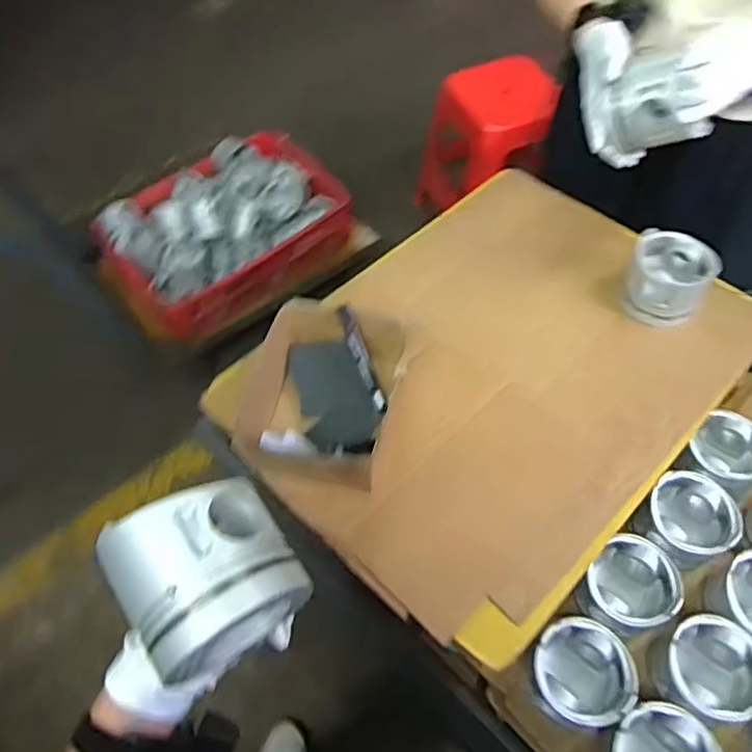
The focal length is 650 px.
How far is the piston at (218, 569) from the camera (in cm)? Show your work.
Endpoints: (147, 504), (229, 669)
True size ≈ 11.5 cm
Apparent size = √((229 - 147)² + (669 - 504)²) = 184 px
Distance from the camera = focal length × true size / apparent size = 650 × 11.5 / 184 = 40.6 cm
